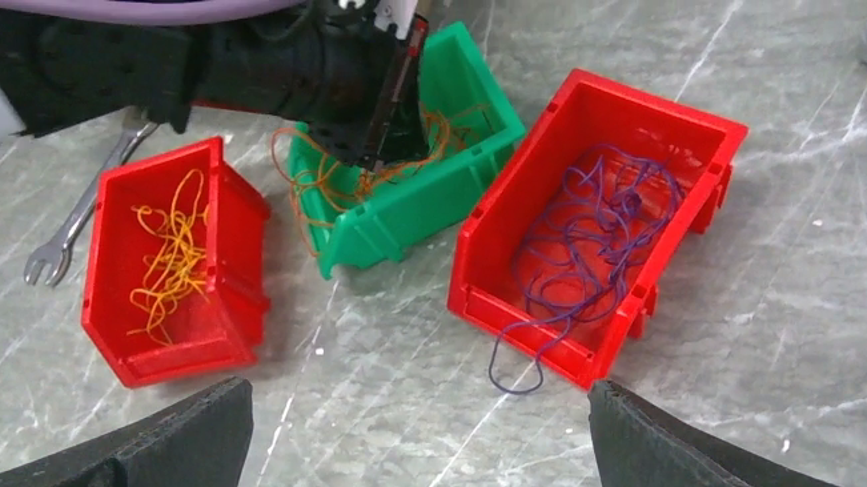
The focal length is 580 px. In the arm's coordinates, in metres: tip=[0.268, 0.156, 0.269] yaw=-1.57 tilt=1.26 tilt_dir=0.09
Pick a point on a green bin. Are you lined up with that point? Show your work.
Green bin: at (414, 206)
Going straight down, the gripper lands at: (547, 484)
Gap right in the picture ≈ -0.073 m
Gap up in the picture ≈ 0.188 m
Picture right, in the arm's axes = (cos(yaw), sin(yaw)) = (cos(-1.57), sin(-1.57)) = (0.001, -1.000)
Picture up, in the arm's axes = (-sin(yaw), cos(yaw)) = (1.000, 0.001)
Move = gap right · picture right + gap up · picture up = -0.073 · (0.001, -1.000) + 0.188 · (1.000, 0.001) = (0.188, 0.073) m
Goal = tip + move = (0.268, 0.156) + (0.188, 0.073) = (0.456, 0.229) m
Length of the move = √(0.188² + 0.073²) = 0.202 m
Lined up (within 0.02 m)? 0.202 ≥ 0.02, so no
